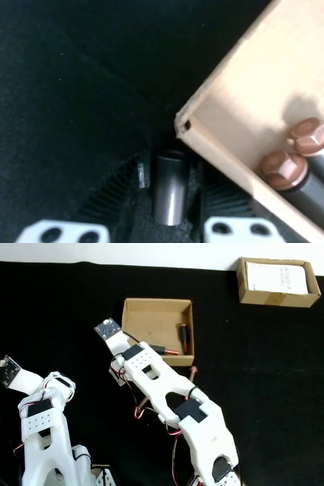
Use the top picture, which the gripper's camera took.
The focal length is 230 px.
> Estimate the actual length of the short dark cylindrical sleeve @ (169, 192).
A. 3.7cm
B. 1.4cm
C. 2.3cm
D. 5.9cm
A
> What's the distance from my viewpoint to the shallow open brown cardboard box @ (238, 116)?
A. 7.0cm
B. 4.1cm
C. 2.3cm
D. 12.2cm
D
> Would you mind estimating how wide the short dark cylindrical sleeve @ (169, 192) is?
1.6cm
